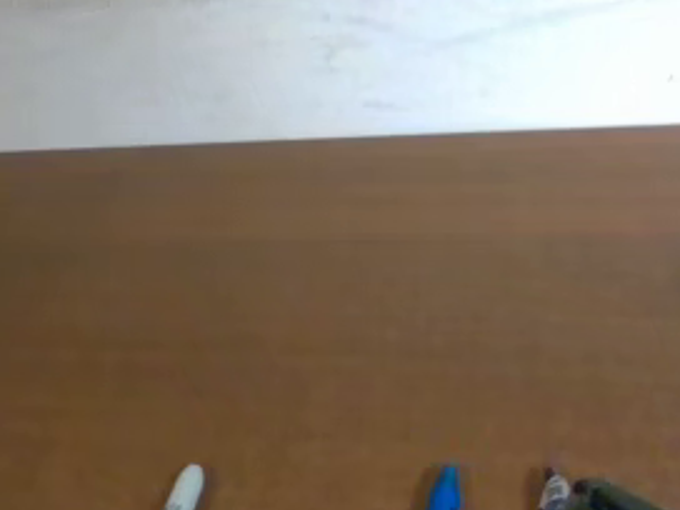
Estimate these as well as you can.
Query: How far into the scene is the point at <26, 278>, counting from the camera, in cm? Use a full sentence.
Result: The distance from the camera to the point at <26, 278> is 47.7 cm.
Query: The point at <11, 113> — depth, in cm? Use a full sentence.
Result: The distance between the lens and the point at <11, 113> is 63.6 cm.
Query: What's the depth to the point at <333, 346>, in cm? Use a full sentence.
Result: The camera sees the point at <333, 346> at a depth of 41.0 cm.
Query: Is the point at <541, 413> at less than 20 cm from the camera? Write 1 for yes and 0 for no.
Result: 0
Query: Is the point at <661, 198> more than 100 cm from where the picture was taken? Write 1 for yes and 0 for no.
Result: 0
